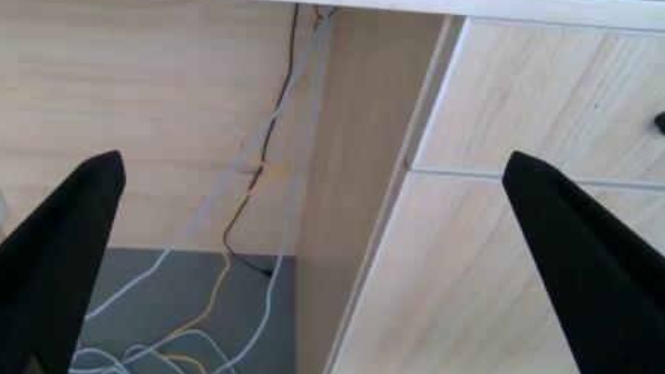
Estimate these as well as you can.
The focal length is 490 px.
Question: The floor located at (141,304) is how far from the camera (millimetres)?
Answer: around 1146 mm

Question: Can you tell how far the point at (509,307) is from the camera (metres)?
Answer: around 0.541 m

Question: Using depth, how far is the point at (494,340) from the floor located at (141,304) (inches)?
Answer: around 33.2 in

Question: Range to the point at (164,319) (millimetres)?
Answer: around 1128 mm

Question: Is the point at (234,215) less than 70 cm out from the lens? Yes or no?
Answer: no

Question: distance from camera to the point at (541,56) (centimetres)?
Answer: around 31.6 cm

